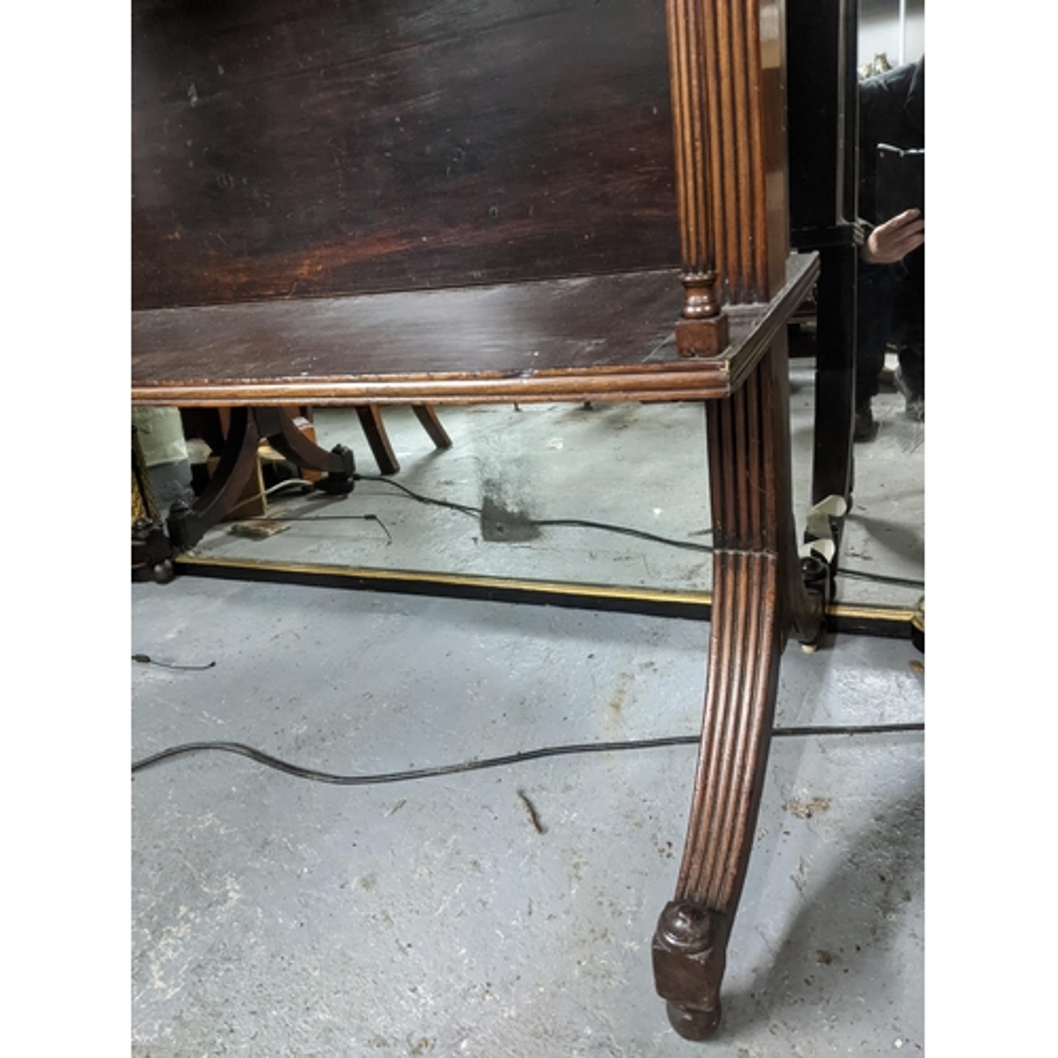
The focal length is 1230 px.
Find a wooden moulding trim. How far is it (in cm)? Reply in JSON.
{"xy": [519, 585], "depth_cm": 157.8}
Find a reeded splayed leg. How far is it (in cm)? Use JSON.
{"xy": [737, 686], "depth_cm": 104.4}
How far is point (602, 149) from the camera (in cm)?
111.6
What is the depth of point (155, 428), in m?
1.969
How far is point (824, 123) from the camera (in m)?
1.249
